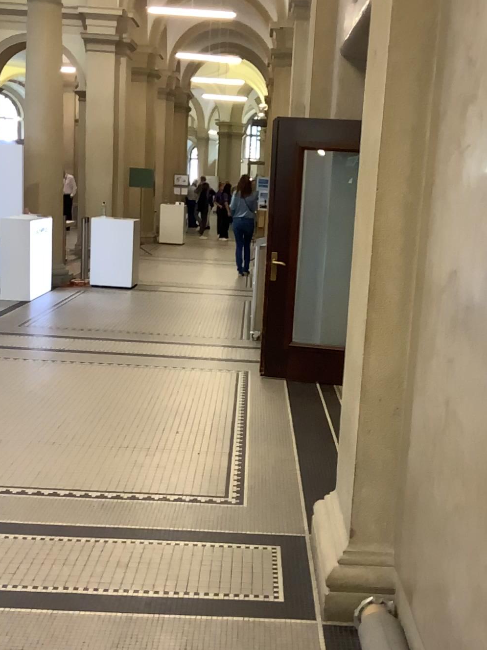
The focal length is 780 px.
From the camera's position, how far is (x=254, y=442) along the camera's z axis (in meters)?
4.87

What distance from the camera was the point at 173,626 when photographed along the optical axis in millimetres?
2929

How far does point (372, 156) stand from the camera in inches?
114

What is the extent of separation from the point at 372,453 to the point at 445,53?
1.52 meters

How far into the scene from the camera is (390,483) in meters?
3.00

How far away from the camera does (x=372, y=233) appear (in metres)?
2.97

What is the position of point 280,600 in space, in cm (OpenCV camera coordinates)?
(15, 110, 312)

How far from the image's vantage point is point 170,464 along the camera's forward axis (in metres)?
4.47

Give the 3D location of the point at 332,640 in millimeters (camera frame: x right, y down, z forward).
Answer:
(326, 1164, 2879)

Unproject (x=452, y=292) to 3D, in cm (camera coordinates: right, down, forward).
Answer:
(63, -10, 232)

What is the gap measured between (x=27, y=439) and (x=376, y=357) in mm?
2535

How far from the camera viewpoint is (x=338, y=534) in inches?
126

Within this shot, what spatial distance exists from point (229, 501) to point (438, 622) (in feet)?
6.14

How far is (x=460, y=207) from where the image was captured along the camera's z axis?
227 centimetres

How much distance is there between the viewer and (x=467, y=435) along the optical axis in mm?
2095
